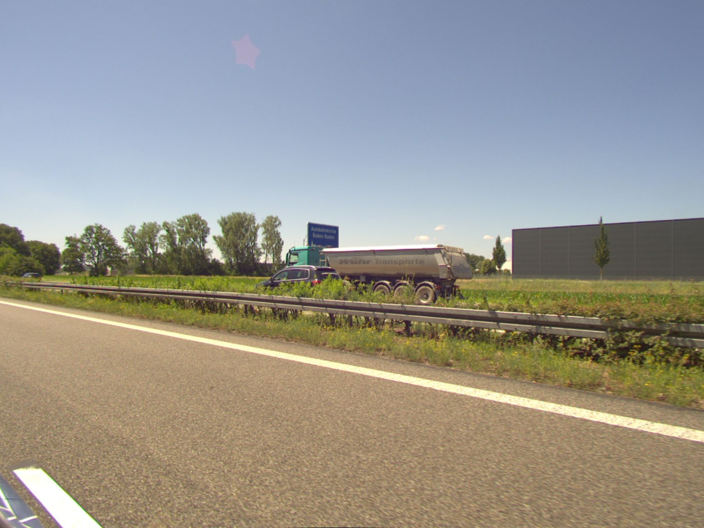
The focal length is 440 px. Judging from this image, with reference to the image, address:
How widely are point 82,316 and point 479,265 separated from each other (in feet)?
51.8

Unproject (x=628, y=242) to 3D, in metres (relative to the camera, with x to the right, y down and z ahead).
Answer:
(42.59, -3.20, 68.91)

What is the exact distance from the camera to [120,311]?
14662mm

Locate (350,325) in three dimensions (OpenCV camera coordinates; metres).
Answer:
(-0.05, 1.39, 10.24)

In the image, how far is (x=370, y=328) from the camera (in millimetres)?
10208

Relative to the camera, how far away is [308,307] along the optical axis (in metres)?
10.4

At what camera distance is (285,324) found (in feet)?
36.1

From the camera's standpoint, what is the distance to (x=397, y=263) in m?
22.9

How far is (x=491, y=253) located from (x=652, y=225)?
198 ft

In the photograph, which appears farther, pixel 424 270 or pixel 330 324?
pixel 424 270

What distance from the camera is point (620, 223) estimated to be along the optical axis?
69.5 m

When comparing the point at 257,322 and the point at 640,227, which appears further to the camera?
the point at 640,227

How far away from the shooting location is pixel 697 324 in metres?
5.87

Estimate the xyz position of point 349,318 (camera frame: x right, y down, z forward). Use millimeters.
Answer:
(-70, 1224, 10206)

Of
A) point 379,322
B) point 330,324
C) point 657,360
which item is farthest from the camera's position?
point 330,324

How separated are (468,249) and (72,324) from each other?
621 inches

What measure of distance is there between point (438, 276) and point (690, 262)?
6115cm

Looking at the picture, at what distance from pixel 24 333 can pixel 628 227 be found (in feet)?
255

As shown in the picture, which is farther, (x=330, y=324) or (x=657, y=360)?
(x=330, y=324)

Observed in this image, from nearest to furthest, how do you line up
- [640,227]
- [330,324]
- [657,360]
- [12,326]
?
[657,360] → [330,324] → [12,326] → [640,227]

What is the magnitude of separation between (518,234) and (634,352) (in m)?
77.9

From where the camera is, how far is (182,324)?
11.5 metres

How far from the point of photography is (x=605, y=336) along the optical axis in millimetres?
6498
